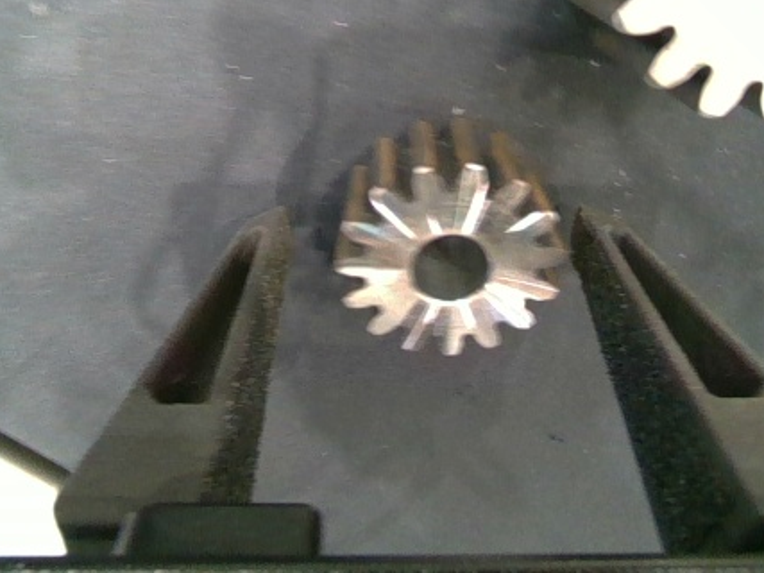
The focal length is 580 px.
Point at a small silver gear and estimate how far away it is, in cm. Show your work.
Pixel: (469, 221)
Edge pixels: (335, 267), (563, 251)
Size in pixels = √((563 − 335)² + (267 − 251)²) = 229 px
Real size ≈ 4.1 cm
Distance = focal length × real size / size in pixels = 580 × 4.1 / 229 = 10.4 cm
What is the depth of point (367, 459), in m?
0.172
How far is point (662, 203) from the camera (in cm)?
12.5
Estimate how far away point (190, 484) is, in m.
0.066
